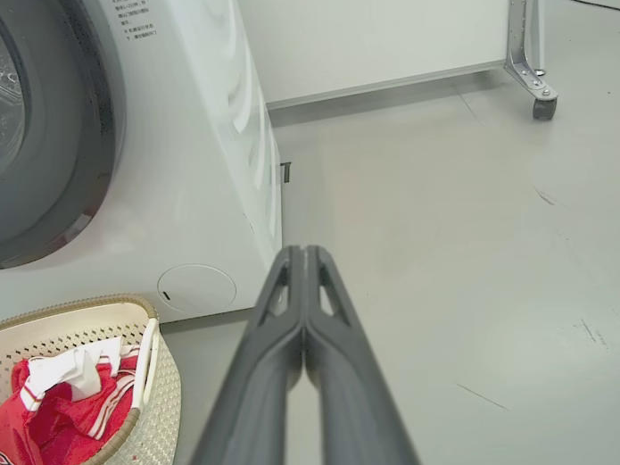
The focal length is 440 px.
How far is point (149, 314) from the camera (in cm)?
49.8
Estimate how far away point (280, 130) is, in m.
1.076
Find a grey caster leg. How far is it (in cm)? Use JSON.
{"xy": [529, 78], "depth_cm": 90.0}
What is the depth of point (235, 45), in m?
0.604
